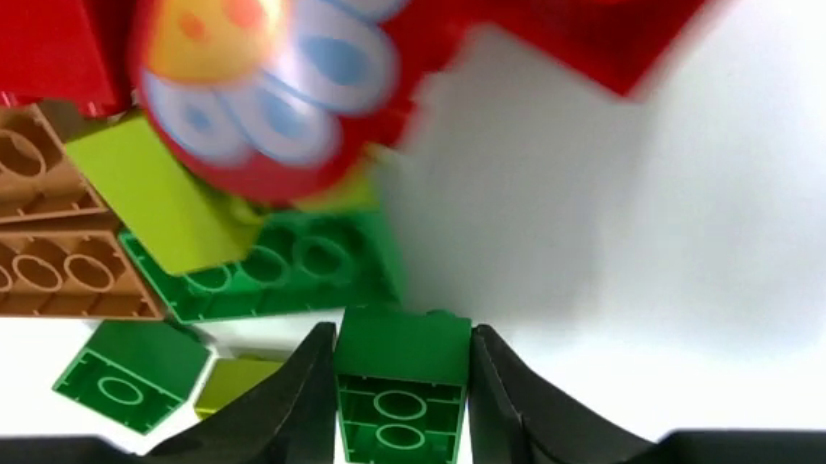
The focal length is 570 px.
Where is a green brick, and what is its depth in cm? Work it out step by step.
Pixel: (134, 371)
Opposite edges: (86, 345), (188, 396)
Span in pixels = √((188 − 86)² + (396 − 345)²) = 114 px
Actual span ≈ 3.0 cm
Distance = focal length × actual span / span in pixels = 570 × 3.0 / 114 = 15.0 cm
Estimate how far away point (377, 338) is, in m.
0.142
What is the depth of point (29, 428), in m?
0.237
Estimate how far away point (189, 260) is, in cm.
11.2
